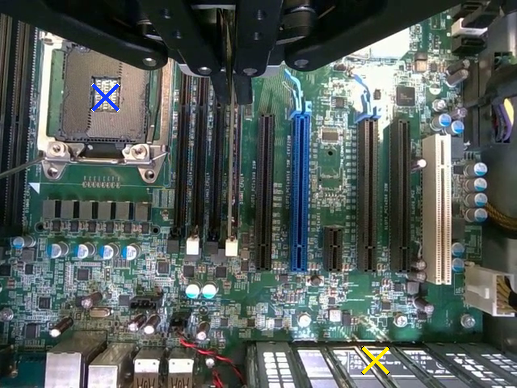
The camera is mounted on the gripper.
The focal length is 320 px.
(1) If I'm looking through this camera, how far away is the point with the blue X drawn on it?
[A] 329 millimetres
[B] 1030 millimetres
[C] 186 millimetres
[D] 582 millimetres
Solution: C
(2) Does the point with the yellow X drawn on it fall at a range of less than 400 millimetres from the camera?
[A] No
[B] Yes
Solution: B
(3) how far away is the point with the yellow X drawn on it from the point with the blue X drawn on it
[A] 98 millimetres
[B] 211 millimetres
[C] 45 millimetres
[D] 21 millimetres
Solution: B
